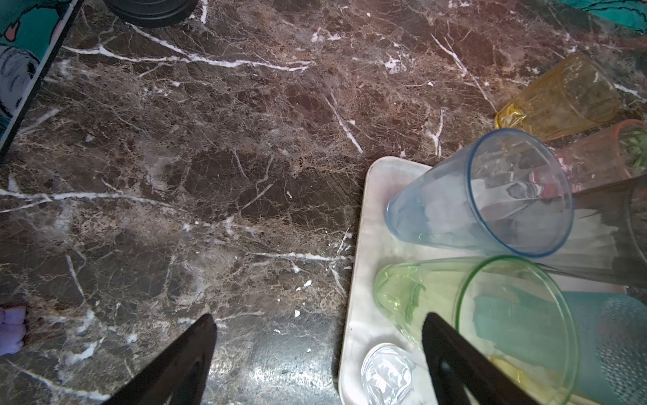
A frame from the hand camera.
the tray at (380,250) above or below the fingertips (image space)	Above.
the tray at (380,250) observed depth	0.270 metres.
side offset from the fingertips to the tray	Right: 0.075 metres.
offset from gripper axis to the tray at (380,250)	Right: 0.075 metres, down: 0.088 metres.
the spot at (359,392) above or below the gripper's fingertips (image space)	Below.
